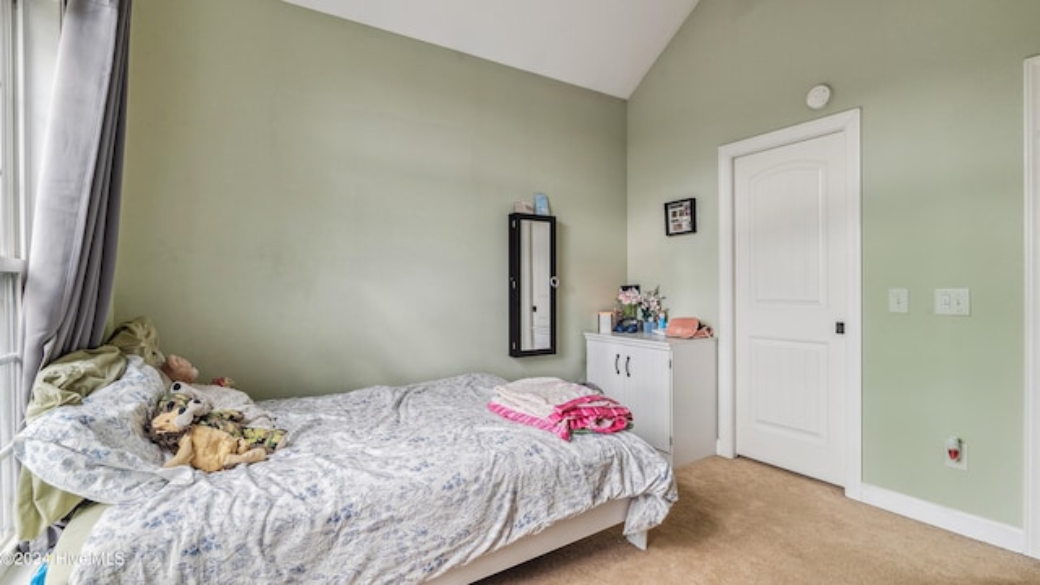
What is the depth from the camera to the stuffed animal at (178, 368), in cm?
210.0
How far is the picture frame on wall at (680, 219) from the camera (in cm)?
350.2
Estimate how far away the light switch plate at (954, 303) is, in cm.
223.6
